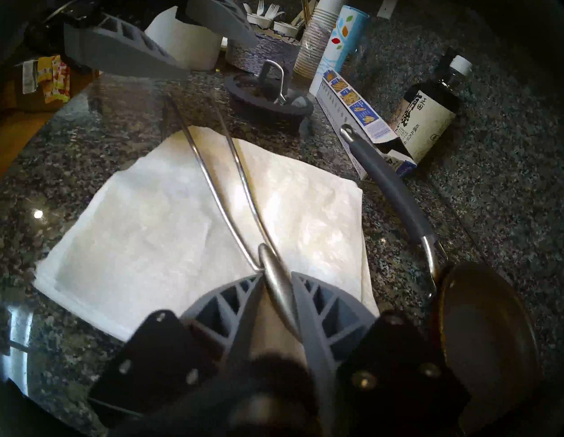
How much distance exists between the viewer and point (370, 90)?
56.8 cm

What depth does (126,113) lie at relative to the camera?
9.67 inches

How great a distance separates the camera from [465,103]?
32.1cm

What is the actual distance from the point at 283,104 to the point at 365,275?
0.277m

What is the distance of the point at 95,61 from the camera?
89 millimetres

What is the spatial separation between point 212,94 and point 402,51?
46.5cm

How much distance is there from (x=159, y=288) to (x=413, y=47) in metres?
0.644

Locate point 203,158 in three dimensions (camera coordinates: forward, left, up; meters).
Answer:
(0.161, 0.059, 0.045)

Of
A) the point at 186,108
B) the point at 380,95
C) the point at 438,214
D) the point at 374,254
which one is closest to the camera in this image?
the point at 374,254

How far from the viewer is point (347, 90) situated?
14.65 inches

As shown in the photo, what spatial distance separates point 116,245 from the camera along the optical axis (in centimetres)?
9.4

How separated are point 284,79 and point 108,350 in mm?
364

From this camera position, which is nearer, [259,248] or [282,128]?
[259,248]

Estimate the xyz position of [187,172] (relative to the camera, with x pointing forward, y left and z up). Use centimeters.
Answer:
(14.4, 6.4, 3.1)

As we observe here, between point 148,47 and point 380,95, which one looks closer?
point 148,47

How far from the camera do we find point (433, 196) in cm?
36.6

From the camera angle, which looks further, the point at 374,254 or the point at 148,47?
the point at 374,254

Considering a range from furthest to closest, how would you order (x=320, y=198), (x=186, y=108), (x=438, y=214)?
(x=438, y=214) > (x=186, y=108) > (x=320, y=198)

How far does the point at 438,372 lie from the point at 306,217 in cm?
11.7

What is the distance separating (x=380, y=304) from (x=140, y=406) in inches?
7.47

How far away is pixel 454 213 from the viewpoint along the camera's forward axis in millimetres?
346

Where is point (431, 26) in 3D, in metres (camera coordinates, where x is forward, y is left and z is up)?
(0.363, -0.326, 0.415)

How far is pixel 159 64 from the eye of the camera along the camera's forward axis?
97mm
